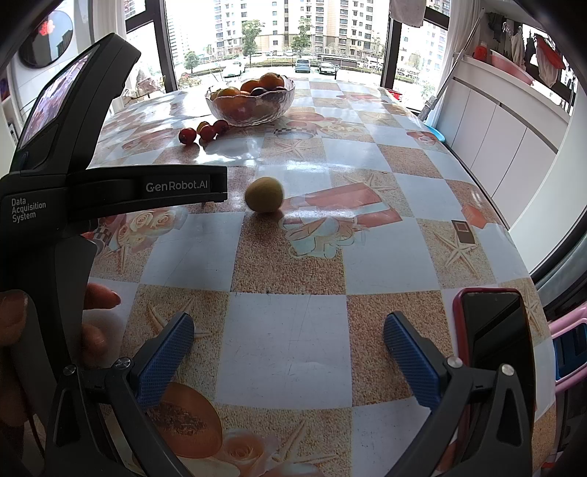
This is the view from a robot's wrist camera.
(1) In image coordinates, must the yellow-green fruit at (263, 196) move up or down to reach the bowl at (241, 110)?
Solution: up
(2) Is the yellow-green fruit at (263, 196) less than 1 cm wide?
Solution: No.
(3) The bowl at (241, 110) stays put while the yellow-green fruit at (263, 196) is moved to it. Is that move closer to the camera or farther from the camera?
Solution: farther
